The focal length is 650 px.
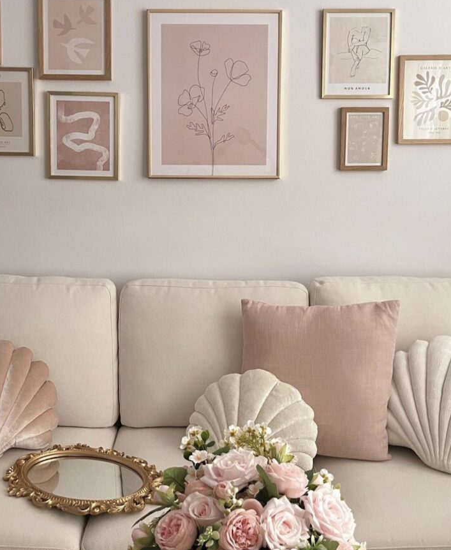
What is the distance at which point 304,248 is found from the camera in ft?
8.38

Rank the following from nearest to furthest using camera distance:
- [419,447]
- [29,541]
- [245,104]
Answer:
1. [29,541]
2. [419,447]
3. [245,104]

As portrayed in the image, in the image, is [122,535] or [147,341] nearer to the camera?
[122,535]

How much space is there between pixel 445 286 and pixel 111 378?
125 centimetres

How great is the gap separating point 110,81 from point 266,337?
1148 millimetres

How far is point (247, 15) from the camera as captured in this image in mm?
2427

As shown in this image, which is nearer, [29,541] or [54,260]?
[29,541]

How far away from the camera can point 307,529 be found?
39.0 inches

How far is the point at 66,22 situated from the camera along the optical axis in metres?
2.42

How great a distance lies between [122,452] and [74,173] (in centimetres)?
109

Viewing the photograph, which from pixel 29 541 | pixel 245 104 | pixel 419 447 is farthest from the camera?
pixel 245 104

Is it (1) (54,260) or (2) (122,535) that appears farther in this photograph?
(1) (54,260)

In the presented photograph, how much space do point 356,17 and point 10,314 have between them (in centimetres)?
167

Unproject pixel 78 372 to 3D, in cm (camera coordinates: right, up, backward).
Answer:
(-52, -35, -226)

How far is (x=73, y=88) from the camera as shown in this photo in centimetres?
246

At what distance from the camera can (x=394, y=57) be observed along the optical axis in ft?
8.09

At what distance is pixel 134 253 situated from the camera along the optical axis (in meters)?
2.54

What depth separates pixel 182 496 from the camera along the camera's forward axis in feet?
3.50

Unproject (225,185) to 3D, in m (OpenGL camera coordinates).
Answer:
(0.00, 0.35, -2.52)

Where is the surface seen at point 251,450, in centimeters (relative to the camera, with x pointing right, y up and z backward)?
(4, -29, -108)

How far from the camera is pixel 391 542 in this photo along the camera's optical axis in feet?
5.42

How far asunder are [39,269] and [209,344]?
772 mm

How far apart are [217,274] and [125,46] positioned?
0.93m
